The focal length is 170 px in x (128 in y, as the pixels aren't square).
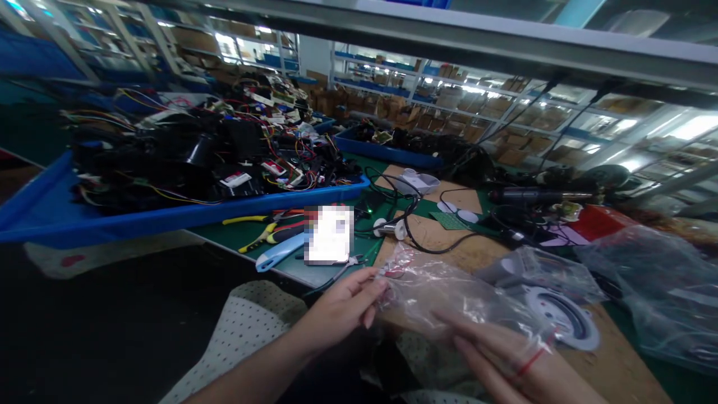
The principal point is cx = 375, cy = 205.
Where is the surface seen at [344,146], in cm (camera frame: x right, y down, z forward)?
(-13.7, -34.6, 77.2)

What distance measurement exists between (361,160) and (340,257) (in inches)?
23.10

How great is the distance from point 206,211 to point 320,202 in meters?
0.214

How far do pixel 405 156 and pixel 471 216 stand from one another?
0.444m

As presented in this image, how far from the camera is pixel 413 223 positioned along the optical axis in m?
0.451

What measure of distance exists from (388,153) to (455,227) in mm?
526

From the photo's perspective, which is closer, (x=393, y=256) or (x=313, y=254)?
(x=393, y=256)

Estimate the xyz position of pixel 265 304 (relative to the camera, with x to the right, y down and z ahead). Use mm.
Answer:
(-291, 350, 462)

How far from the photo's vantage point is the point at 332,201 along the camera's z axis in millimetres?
465

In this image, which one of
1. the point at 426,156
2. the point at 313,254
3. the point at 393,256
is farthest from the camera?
the point at 426,156

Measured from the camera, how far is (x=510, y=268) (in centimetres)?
27.9

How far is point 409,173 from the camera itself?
56.5 centimetres

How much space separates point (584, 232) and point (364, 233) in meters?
0.773

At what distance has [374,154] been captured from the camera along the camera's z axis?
0.782 m

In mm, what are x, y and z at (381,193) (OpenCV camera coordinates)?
(19, -47, 528)

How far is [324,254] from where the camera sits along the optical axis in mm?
329

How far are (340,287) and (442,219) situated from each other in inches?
14.29

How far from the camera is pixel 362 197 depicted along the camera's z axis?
518 millimetres

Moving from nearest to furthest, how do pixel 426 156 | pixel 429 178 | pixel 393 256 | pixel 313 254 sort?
pixel 393 256, pixel 313 254, pixel 429 178, pixel 426 156

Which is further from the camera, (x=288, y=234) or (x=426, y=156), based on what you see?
(x=426, y=156)

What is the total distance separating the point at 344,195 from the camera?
18.92 inches

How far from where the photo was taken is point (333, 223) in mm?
384
